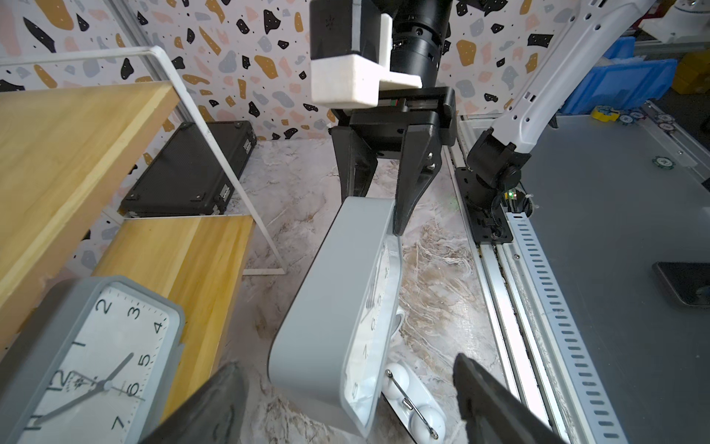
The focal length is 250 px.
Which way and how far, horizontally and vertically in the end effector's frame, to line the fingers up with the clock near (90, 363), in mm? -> Go 190 millimeters left and 73 millimeters down.
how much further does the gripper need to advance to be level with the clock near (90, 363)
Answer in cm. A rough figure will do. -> 6 centimeters along the approach axis.
